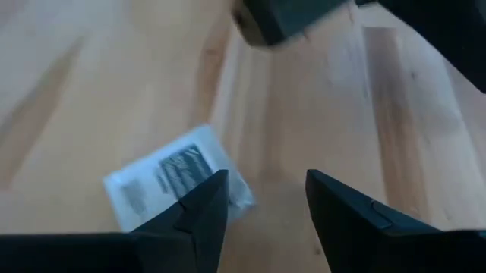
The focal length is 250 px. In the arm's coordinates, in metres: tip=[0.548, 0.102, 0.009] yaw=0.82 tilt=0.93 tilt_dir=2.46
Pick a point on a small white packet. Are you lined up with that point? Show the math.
Small white packet: pixel (147, 186)
Going straight down, the gripper lands at: (271, 183)
Gap right in the image ≈ -0.057 m
Gap up in the image ≈ -0.001 m
Image right, in the arm's axes = (cos(yaw), sin(yaw)) = (cos(0.82), sin(0.82)) = (0.682, 0.731)
Image up, in the arm's axes = (-sin(yaw), cos(yaw)) = (-0.731, 0.682)
Move = gap right × image right + gap up × image up = -0.057 × (0.682, 0.731) + (-0.001) × (-0.731, 0.682) = (-0.038, -0.042) m
New position = tip + move = (0.548, 0.102) + (-0.038, -0.042) = (0.510, 0.060) m
Distance to move = √((-0.038)² + (-0.042)²) = 0.057 m
Lined up (within 0.02 m)? 0.057 ≥ 0.02, so no
